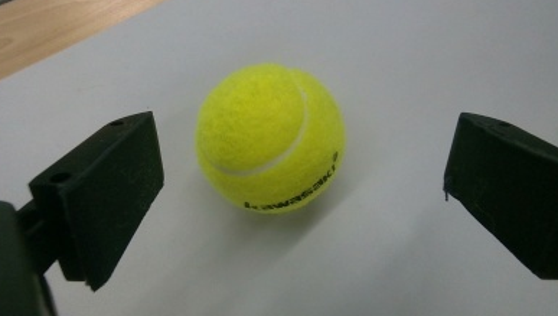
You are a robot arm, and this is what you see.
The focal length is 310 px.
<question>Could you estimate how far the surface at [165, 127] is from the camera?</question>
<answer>18.2 centimetres</answer>
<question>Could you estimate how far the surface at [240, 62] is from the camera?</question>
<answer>20.4 centimetres</answer>
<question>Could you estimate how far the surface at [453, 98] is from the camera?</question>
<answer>19.6 centimetres</answer>
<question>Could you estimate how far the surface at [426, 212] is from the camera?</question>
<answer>16.4 centimetres</answer>
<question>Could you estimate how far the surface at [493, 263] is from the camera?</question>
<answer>15.4 centimetres</answer>
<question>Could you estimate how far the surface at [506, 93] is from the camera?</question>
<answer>19.9 centimetres</answer>
